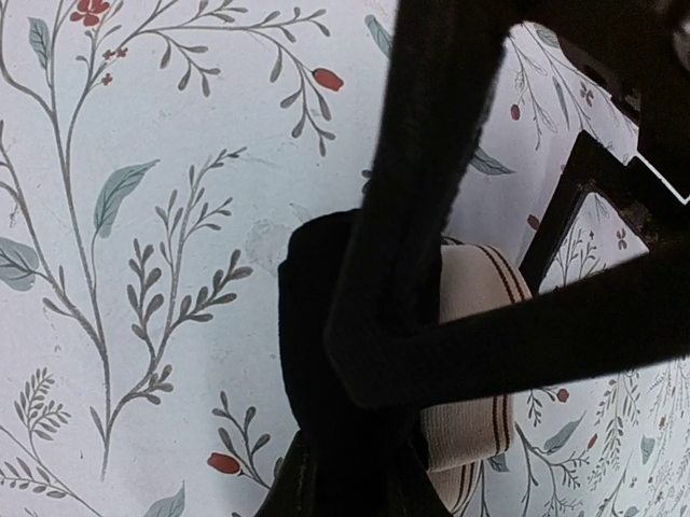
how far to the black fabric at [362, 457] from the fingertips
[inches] That's about 0.8 in.
